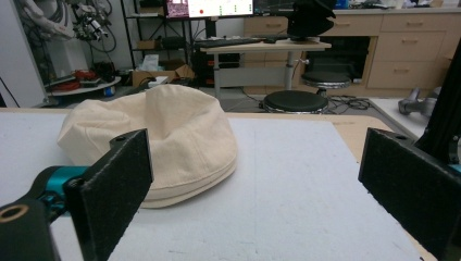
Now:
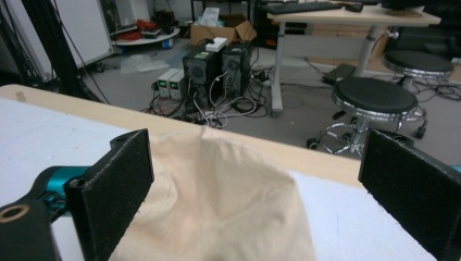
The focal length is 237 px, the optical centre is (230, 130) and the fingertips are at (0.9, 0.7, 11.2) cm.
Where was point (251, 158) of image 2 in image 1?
[184, 90]
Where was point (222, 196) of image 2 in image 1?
[166, 122]
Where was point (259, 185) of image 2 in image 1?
[192, 108]
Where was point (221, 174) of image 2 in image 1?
[164, 107]
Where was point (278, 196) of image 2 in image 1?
[208, 111]
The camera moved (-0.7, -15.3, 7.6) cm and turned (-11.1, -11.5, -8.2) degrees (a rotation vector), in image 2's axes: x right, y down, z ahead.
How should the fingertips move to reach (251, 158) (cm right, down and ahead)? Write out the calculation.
Same point in image 1: (184, 90)
Lens distortion: small
Corrected for the turn = (184, 90) rotated by (11.1, 11.5, 8.2) degrees = (241, 39)
Shift in y = 39 - 158 = -119 px
Pixels from centre = 39 - 130 = -91 px
Depth = (focal length * move down - pixels from centre * move ahead) / shift = (237 * (-15.3) - (-91) * 7.6) / (-119) = (-3626.1 - (-691.6)) / (-119) = -2934.5 / (-119) = 24.7 cm
Right of the camera = (x - centre x) * depth / focal length = (251 - 230) * 24.7 / 237 = 2.2 cm
Down from the camera = (y - centre y) * depth / focal length = (158 - 130) * 24.7 / 237 = 2.9 cm
From the fingertips = (right, down, depth) - fingertips = (2.2, 2.9, 24.7) - (0.9, 0.7, 11.2) = (1.3, 2.2, 13.5) cm
Would closing now pinch that exact spot? no
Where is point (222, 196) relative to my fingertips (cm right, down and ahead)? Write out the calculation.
Same point in image 1: (166, 122)
Lens distortion: small
Corrected for the turn = (166, 122) rotated by (11.1, 11.5, 8.2) degrees = (219, 70)
Shift in y = 70 - 196 = -126 px
Pixels from centre = 70 - 130 = -60 px
Depth = (focal length * move down - pixels from centre * move ahead) / shift = (237 * (-15.3) - (-60) * 7.6) / (-126) = (-3626.1 - (-456)) / (-126) = -3170.1 / (-126) = 25.2 cm
Right of the camera = (x - centre x) * depth / focal length = (222 - 230) * 25.2 / 237 = -0.9 cm
Down from the camera = (y - centre y) * depth / focal length = (196 - 130) * 25.2 / 237 = 7.0 cm
From the fingertips = (right, down, depth) - fingertips = (-0.9, 7.0, 25.2) - (0.9, 0.7, 11.2) = (-1.8, 6.3, 14.0) cm
Would closing now pinch that exact spot? no
